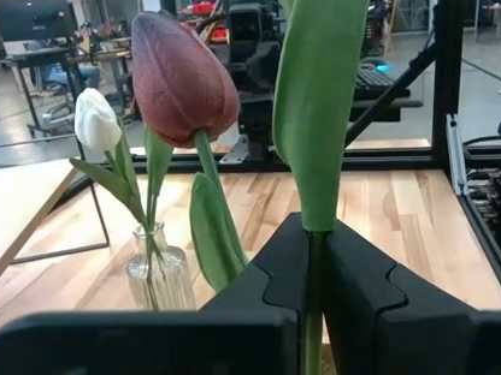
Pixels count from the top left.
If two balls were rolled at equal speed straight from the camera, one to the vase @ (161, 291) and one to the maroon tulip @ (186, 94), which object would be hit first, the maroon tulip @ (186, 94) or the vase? The maroon tulip.
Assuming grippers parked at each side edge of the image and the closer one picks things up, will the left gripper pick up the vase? Yes.
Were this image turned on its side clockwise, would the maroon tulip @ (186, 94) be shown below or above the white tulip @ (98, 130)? Below.
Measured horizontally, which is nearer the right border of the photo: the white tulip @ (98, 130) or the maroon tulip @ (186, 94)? The maroon tulip.
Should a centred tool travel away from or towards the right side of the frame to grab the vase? Away from.
